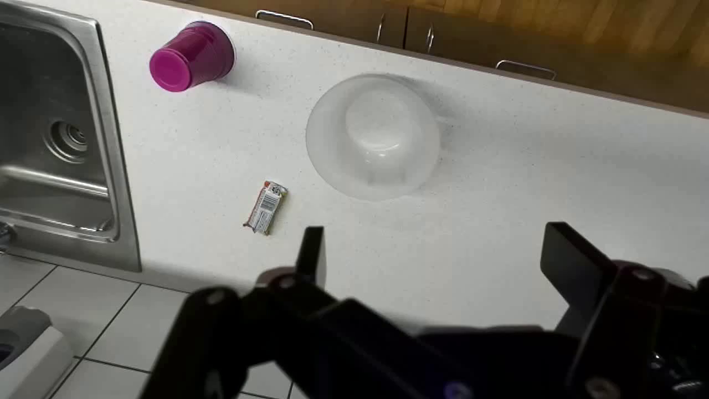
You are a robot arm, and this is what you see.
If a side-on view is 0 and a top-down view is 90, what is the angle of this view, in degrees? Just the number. 56
